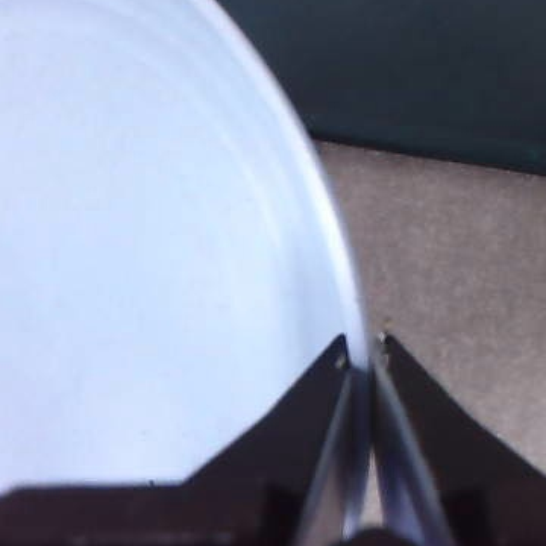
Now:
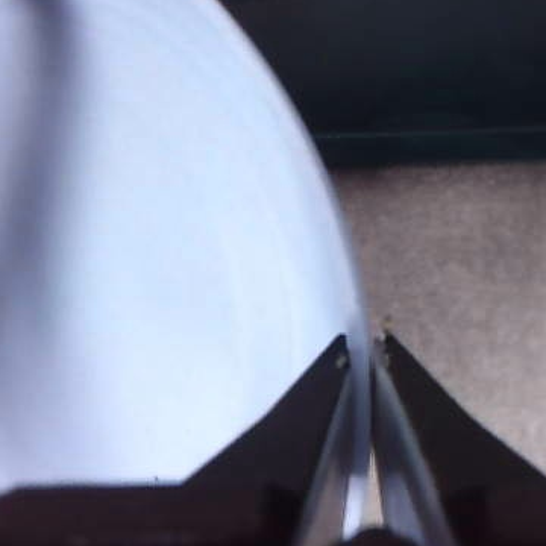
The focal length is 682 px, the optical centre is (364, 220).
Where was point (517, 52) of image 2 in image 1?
[489, 89]
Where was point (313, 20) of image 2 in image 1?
[345, 35]
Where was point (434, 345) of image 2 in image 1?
[384, 283]
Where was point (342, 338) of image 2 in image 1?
on the gripper
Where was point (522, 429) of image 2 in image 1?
[437, 352]
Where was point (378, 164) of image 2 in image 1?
[371, 145]
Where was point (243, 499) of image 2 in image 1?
on the gripper
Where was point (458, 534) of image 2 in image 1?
on the gripper
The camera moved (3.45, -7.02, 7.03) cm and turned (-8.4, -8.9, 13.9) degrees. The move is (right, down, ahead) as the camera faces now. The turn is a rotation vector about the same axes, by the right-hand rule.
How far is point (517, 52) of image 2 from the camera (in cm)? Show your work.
Same point in image 1: (489, 89)
Lens distortion: small
Corrected for the turn = (489, 89) rotated by (8.4, 8.9, -13.9) degrees = (558, -68)
Shift in y = -68 - 52 = -120 px
Pixels from centre = -68 - 220 = -288 px
Depth = (focal length * move down - pixels from centre * move ahead) / shift = (682 * (-7.02) - (-288) * 7.03) / (-120) = (-4787.64 - (-2024.64)) / (-120) = -2763 / (-120) = 23.0 cm
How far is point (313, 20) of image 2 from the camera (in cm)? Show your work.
Same point in image 1: (345, 35)
Lens distortion: small
Corrected for the turn = (345, 35) rotated by (8.4, 8.9, -13.9) degrees = (393, -80)
Shift in y = -80 - 20 = -100 px
Pixels from centre = -80 - 220 = -300 px
Depth = (focal length * move down - pixels from centre * move ahead) / shift = (682 * (-7.02) - (-300) * 7.03) / (-100) = (-4787.64 - (-2109)) / (-100) = -2678.64 / (-100) = 26.8 cm
